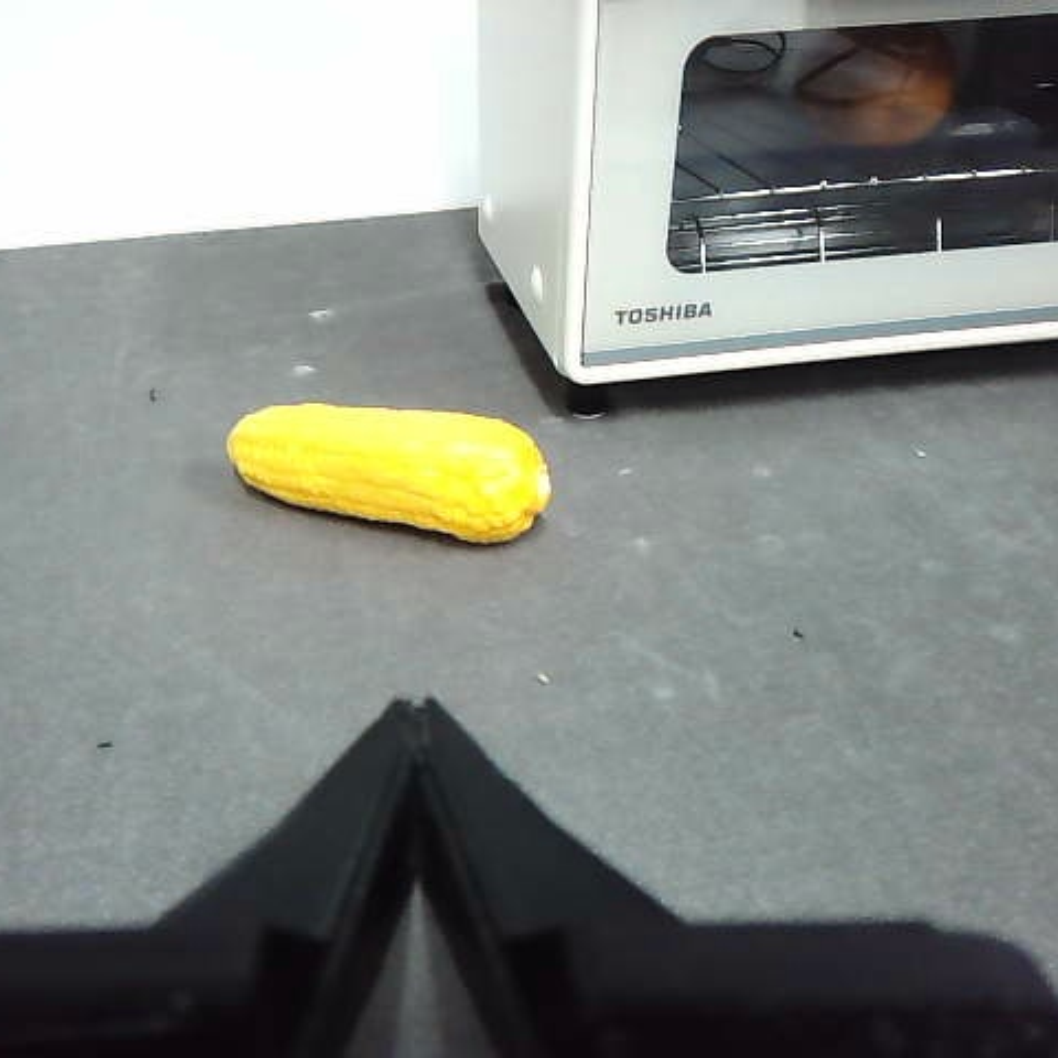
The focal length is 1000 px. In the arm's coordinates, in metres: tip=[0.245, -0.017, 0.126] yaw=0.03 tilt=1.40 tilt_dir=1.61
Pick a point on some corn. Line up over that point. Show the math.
Corn: at (463, 474)
Spot straight below the gripper: below the image
Offset right in the image ≈ 0.013 m
Offset up in the image ≈ 0.222 m
Image right, in the arm's axes = (cos(yaw), sin(yaw)) = (cos(0.03), sin(0.03)) = (1.000, 0.030)
Image up, in the arm's axes = (-sin(yaw), cos(yaw)) = (-0.030, 1.000)
Move = offset right · image right + offset up · image up = 0.013 · (1.000, 0.030) + 0.222 · (-0.030, 1.000) = (0.006, 0.222) m
Target = tip + move = (0.245, -0.017) + (0.006, 0.222) = (0.251, 0.205) m
Distance to move = √(0.006² + 0.222²) = 0.222 m
Lined up already (within 0.02 m)? 0.222 ≥ 0.02, so no
